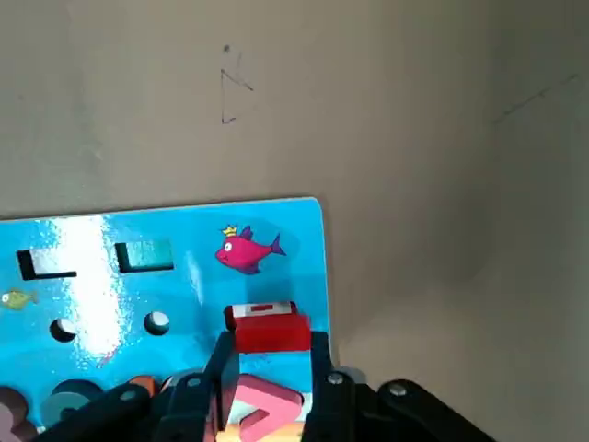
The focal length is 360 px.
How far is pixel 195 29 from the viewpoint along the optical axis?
145 mm

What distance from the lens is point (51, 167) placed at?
0.155 metres

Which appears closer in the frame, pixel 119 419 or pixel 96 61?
pixel 119 419

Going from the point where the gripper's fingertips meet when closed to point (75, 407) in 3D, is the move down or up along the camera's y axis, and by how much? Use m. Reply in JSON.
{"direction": "down", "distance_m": 0.033}

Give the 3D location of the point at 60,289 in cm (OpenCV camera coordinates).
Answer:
(-10.9, 3.1, 16.4)

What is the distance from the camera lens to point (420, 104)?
0.497ft

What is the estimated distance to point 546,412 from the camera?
0.182 meters

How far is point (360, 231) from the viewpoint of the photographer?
0.162 meters

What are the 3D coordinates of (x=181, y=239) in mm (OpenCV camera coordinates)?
(-51, 8, 159)

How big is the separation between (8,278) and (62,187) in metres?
0.050

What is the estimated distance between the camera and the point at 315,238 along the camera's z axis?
6.23 inches

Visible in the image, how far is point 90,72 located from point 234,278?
0.107 m

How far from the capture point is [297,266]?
0.161 metres

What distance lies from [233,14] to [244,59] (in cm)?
1.8

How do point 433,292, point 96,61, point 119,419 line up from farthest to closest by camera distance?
1. point 433,292
2. point 96,61
3. point 119,419

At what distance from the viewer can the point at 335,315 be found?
0.170 m

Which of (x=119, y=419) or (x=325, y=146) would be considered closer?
(x=119, y=419)

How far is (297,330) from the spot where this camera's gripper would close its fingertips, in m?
0.016

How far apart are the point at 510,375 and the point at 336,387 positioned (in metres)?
0.125

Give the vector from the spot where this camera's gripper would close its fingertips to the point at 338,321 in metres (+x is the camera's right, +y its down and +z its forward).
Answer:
(0.029, -0.007, 0.015)

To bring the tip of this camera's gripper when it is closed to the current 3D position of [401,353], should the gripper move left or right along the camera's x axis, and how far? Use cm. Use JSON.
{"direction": "right", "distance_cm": 6.1}

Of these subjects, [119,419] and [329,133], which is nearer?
[119,419]

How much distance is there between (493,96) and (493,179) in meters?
0.036

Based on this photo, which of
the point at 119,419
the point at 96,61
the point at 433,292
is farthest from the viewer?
the point at 433,292

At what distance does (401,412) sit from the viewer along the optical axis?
0.305ft

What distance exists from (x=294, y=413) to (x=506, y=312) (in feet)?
0.369

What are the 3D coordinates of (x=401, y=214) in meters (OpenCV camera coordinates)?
(0.048, -0.004, 0.161)
